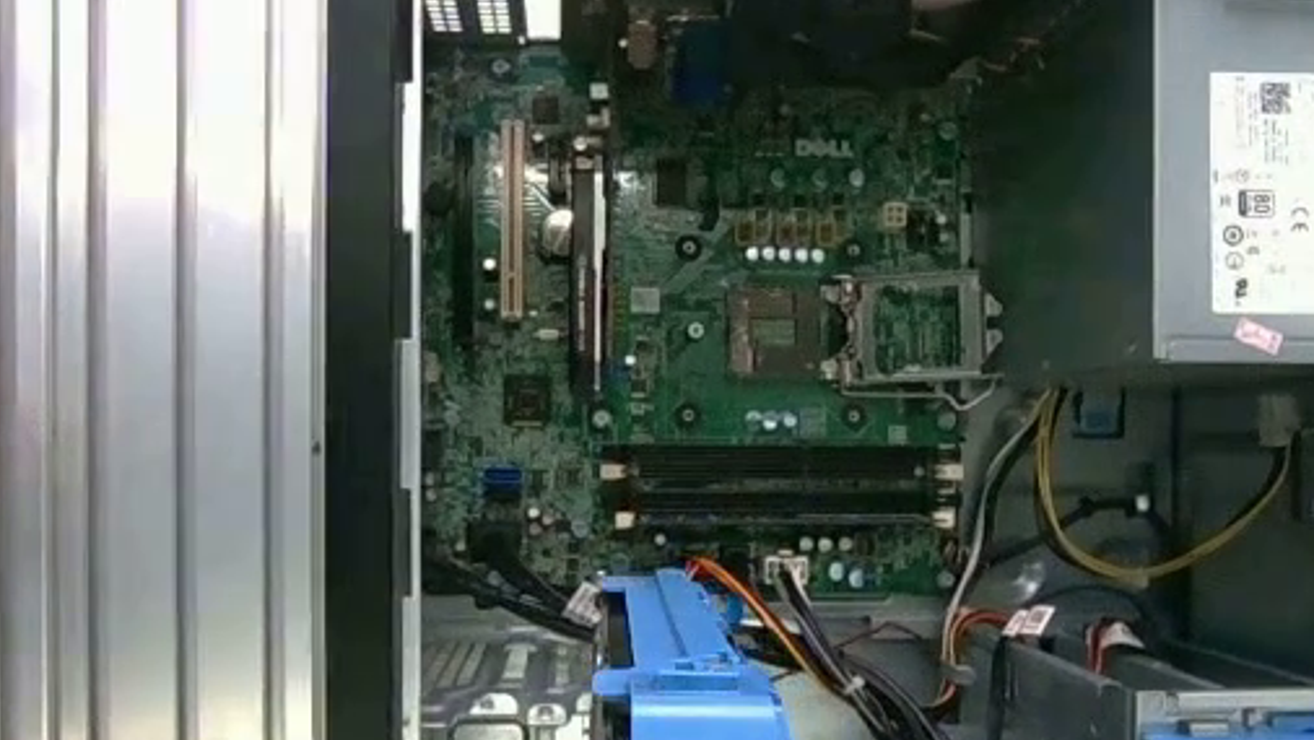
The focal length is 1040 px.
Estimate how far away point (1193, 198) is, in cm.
32.8
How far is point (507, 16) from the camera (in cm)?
42.8
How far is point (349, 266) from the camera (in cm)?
29.8
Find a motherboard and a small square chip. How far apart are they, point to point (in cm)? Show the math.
Motherboard: pixel (707, 305), depth ≈ 46.2 cm
Small square chip: pixel (528, 393), depth ≈ 45.5 cm
Difference in the image plane ≈ 8.9 cm
Depth difference = 46.2 − 45.5 = 0.7 cm
Total distance = √(difference in the image plane² + depth difference²) = √(8.9² + 0.7²) = 8.9 cm
